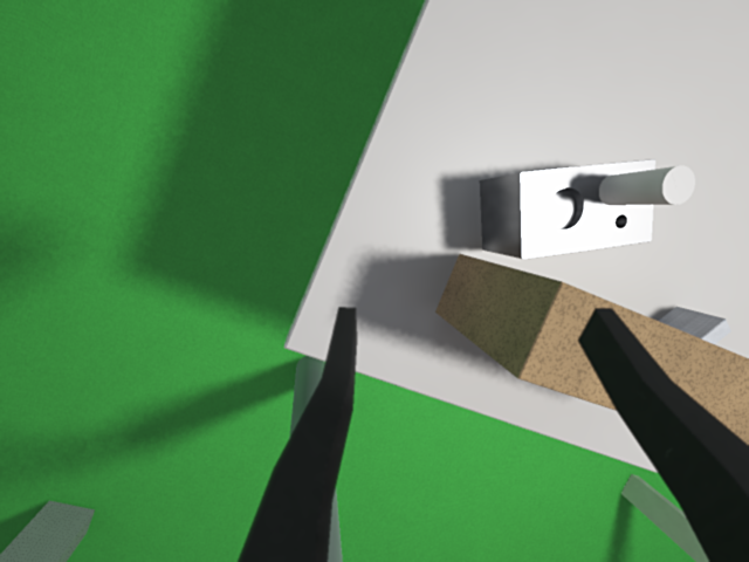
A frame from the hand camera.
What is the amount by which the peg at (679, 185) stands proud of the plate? 5 cm
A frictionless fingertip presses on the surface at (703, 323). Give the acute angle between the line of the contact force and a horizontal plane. 0 degrees
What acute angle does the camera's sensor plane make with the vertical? 76 degrees
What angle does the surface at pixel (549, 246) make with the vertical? 90 degrees
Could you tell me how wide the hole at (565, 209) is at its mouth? 3 cm
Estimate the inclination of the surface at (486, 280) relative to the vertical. 0 degrees
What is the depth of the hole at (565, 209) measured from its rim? 1 cm
